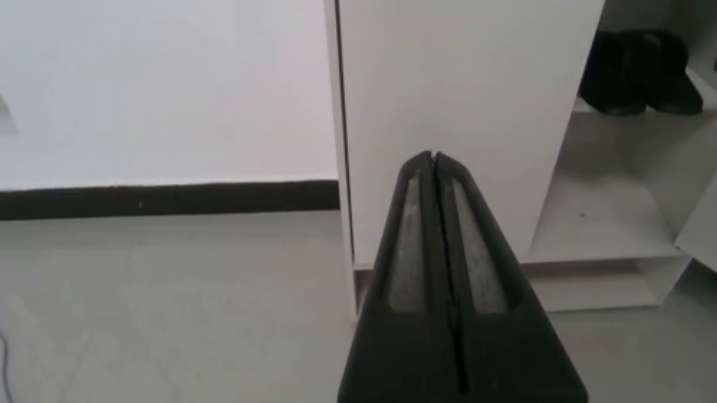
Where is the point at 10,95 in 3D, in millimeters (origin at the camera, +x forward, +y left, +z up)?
(636, 454, 139)

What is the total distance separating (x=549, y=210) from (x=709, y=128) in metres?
0.206

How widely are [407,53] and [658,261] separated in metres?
0.492

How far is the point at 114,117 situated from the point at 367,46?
0.446 metres

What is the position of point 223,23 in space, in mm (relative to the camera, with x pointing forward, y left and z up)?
(583, 167, 220)

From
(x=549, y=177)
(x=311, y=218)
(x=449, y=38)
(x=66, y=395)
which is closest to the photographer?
(x=449, y=38)

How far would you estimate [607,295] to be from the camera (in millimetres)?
641

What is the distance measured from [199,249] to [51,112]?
26.8 centimetres

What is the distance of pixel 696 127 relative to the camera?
1.711 ft

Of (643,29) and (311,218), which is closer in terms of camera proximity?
(643,29)

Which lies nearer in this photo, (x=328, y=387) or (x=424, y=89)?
(x=424, y=89)

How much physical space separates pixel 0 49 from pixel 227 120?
277 mm

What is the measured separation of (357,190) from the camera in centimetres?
46.4

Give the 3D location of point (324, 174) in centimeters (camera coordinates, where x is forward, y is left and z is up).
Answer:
(71.8, 5.2, 4.1)

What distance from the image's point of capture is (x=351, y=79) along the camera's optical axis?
1.262 ft

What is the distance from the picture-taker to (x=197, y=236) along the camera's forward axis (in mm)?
728

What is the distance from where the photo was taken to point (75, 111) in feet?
2.135

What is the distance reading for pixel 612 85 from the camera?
0.479 m

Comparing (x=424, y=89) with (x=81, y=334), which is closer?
(x=424, y=89)

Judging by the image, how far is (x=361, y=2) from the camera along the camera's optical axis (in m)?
0.344

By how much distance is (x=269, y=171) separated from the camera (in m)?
0.714

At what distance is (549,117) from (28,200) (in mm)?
741

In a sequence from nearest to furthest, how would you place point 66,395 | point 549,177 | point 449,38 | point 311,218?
point 449,38
point 549,177
point 66,395
point 311,218
